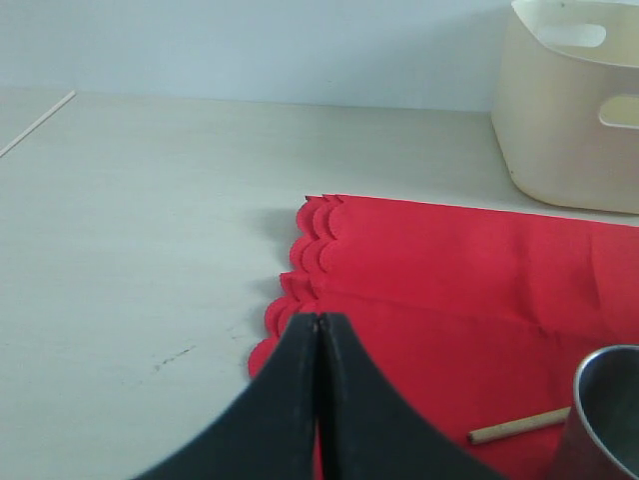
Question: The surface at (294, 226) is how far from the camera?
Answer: 0.50 m.

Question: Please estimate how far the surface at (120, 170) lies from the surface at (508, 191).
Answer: 0.45 m.

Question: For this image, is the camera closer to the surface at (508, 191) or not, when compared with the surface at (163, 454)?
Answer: No.

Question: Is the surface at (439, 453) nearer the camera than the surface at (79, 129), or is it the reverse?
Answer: The surface at (439, 453).

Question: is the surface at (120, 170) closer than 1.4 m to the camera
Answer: Yes.

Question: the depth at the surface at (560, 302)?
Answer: 0.39 m.

